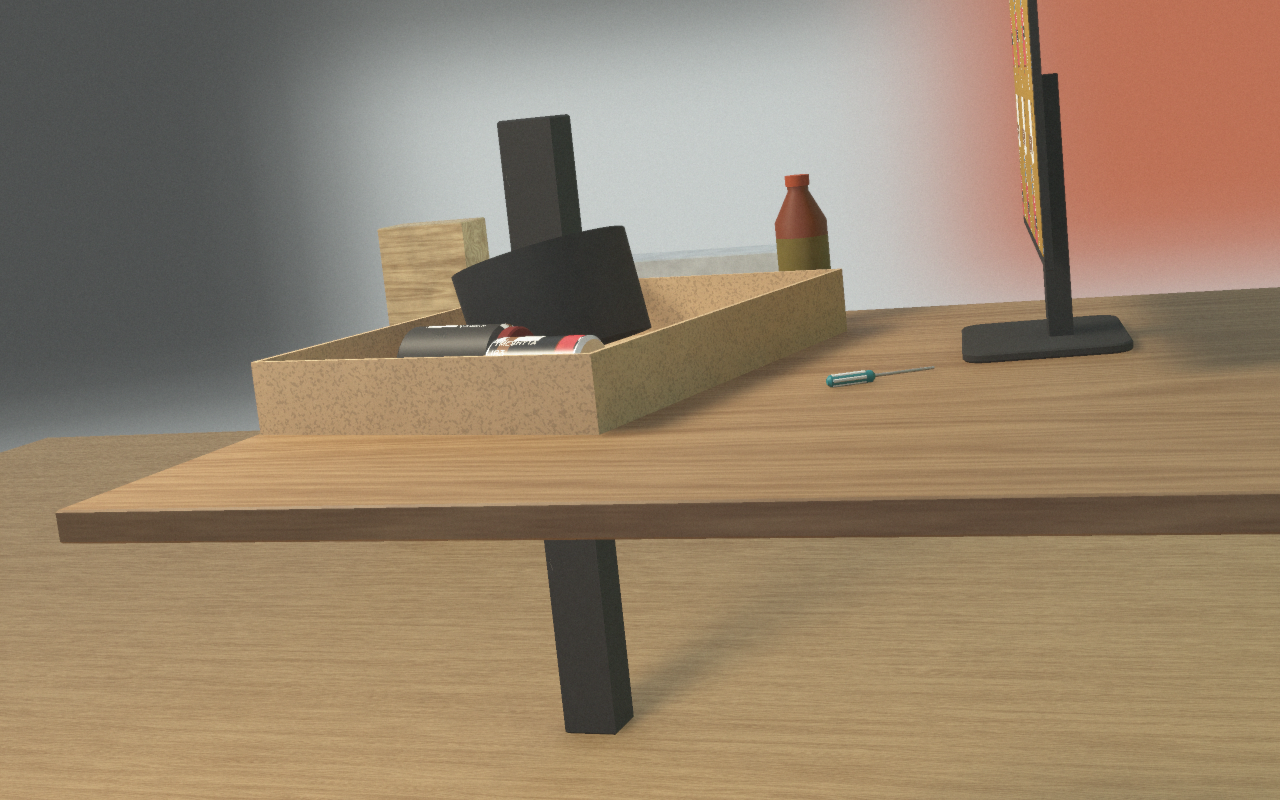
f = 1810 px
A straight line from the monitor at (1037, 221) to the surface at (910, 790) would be 5.2 feet long.
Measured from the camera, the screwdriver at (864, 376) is 5.8 feet away.
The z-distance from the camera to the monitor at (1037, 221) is 5.7 feet.
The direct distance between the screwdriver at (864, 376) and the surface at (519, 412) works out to 1.1 feet.
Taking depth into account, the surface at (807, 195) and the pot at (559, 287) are 1.5 feet apart.
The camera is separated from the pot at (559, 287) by 6.2 feet.
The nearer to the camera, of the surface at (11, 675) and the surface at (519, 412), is the surface at (519, 412).
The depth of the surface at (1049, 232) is 5.4 feet.
